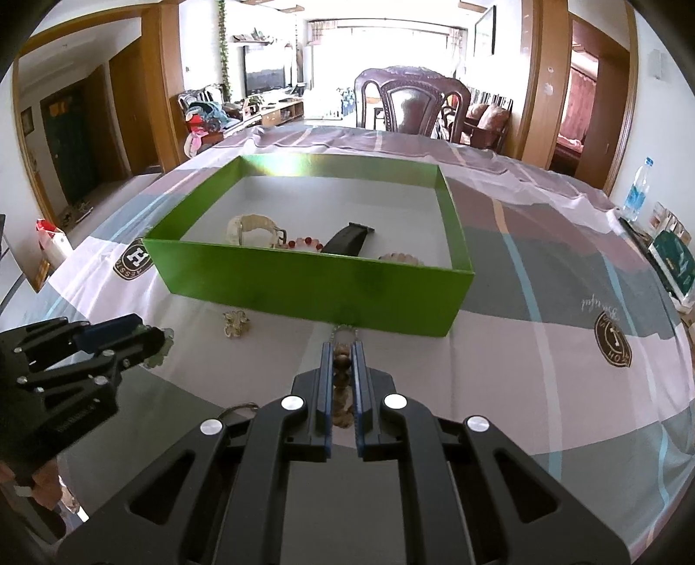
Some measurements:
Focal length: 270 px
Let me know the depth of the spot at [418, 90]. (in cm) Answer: 79.2 cm
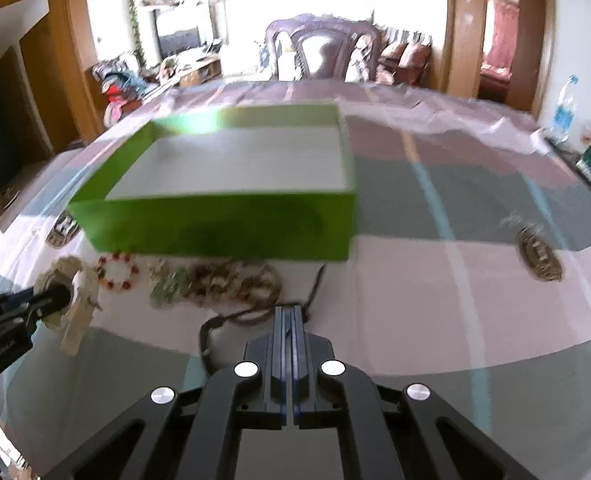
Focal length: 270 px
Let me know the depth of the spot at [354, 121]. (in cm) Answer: 45.5 cm
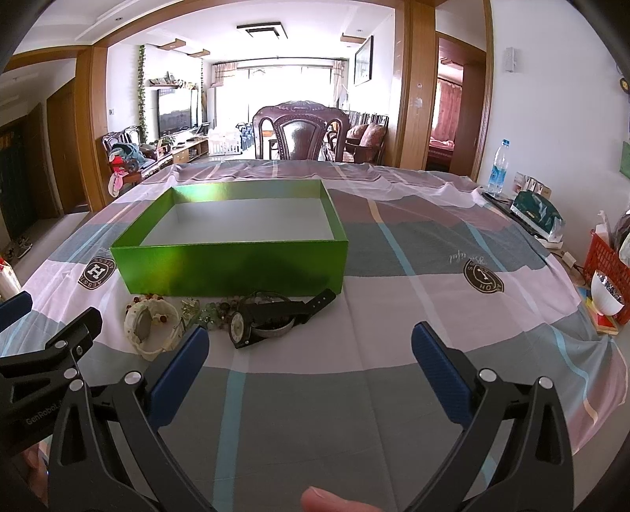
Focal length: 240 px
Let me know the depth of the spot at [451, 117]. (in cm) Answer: 442.0 cm
